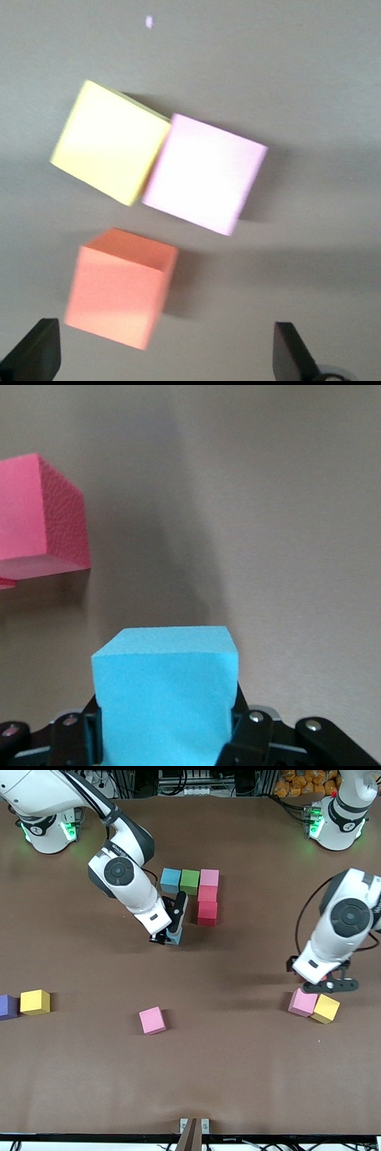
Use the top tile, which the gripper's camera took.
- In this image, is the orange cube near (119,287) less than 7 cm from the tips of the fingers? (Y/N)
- N.
